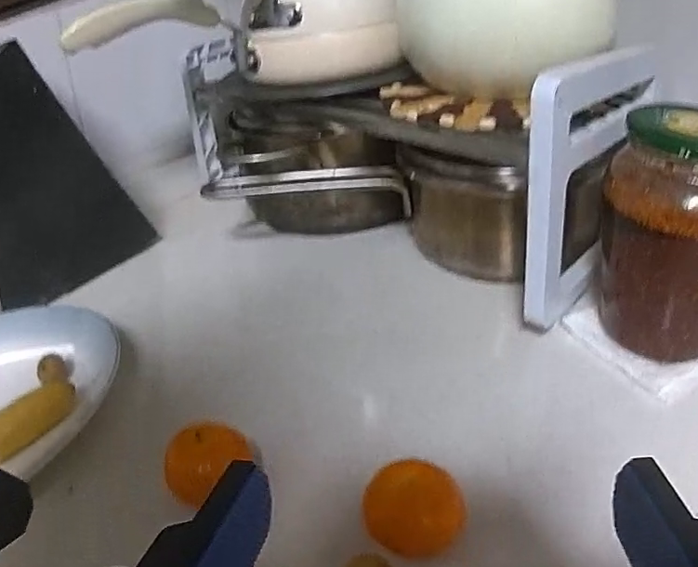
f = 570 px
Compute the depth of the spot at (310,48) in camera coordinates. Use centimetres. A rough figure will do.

43 cm

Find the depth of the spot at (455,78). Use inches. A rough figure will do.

14 in

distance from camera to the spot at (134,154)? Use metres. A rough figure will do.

0.59 m

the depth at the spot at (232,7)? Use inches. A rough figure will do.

23 in

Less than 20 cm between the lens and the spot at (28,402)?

No

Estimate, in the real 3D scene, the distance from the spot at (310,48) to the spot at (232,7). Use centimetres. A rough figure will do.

22 cm

